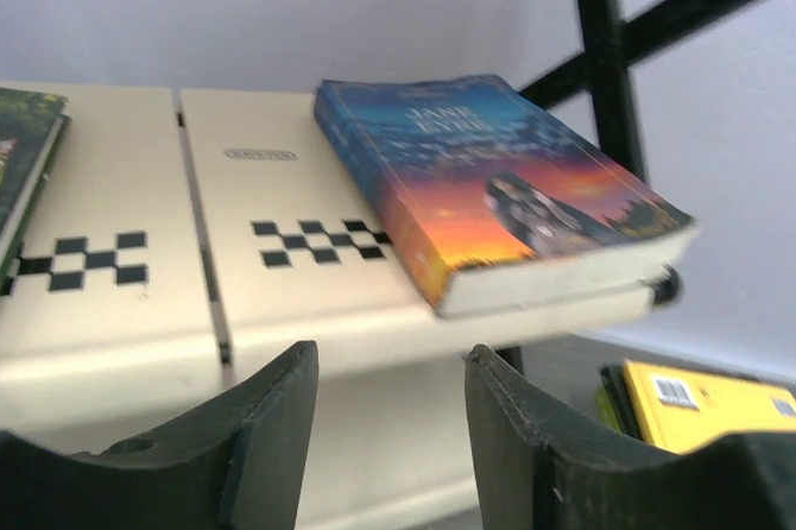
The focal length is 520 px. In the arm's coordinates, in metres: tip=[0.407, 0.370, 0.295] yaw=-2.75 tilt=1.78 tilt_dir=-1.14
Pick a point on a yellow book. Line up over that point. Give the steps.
Yellow book: pixel (693, 407)
Going straight down, the gripper lands at: (367, 446)
Gap right in the picture: about 0.271 m
Gap up in the picture: about 0.159 m
Picture right, in the arm's axes = (cos(yaw), sin(yaw)) = (cos(-2.75), sin(-2.75)) = (-0.924, -0.382)
Picture up, in the arm's axes = (-sin(yaw), cos(yaw)) = (0.382, -0.924)
Move = gap right * picture right + gap up * picture up = 0.271 * (-0.924, -0.382) + 0.159 * (0.382, -0.924) = (-0.190, -0.250) m
New position = tip + move = (0.407, 0.370) + (-0.190, -0.250) = (0.217, 0.120) m
Length of the move = sqrt((-0.190)^2 + (-0.250)^2) = 0.314 m
Lined up already (within 0.02 m)? 0.314 >= 0.02, so no
